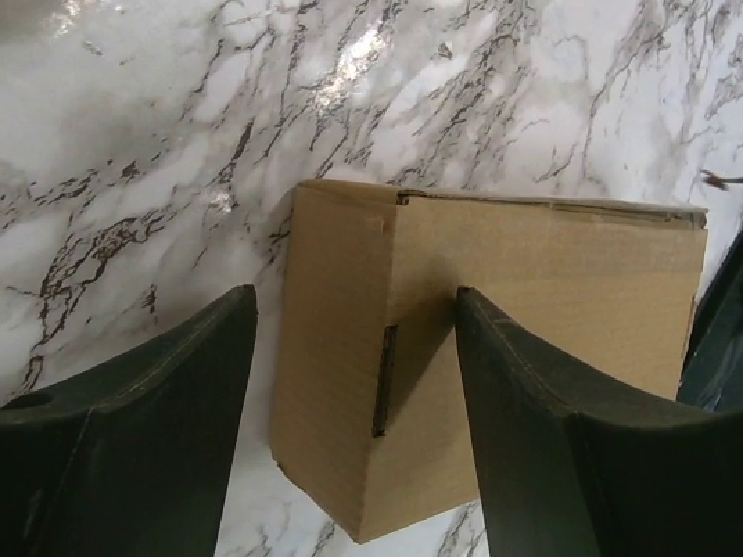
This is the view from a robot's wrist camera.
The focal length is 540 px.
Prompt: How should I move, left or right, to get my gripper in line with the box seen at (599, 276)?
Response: Right.

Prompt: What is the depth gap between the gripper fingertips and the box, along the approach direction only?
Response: 3 cm.

